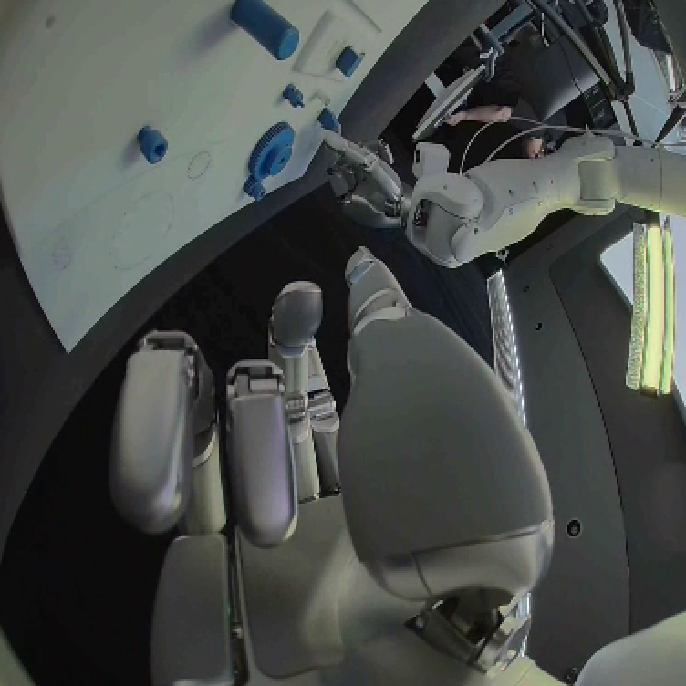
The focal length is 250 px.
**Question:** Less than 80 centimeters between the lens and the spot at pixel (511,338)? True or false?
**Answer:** false

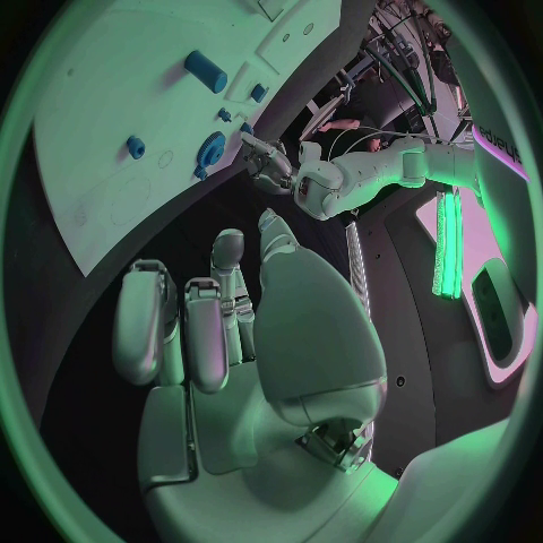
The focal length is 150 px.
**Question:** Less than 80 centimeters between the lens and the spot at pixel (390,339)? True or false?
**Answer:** false

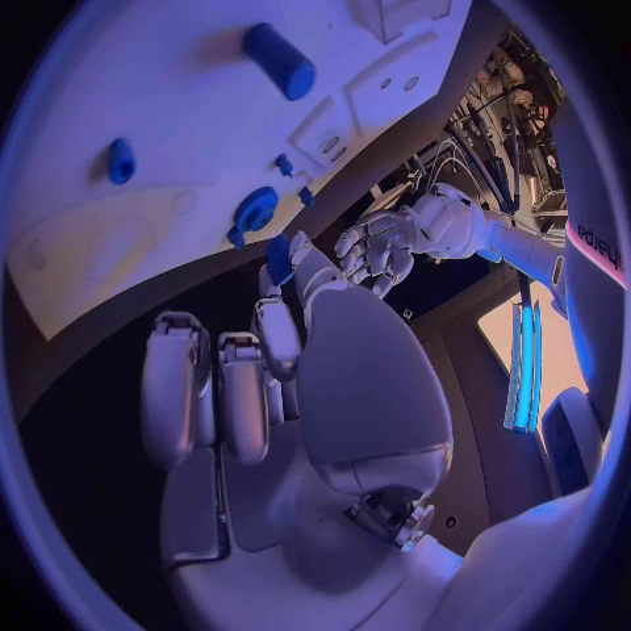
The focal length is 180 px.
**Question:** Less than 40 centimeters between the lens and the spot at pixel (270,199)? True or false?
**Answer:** true

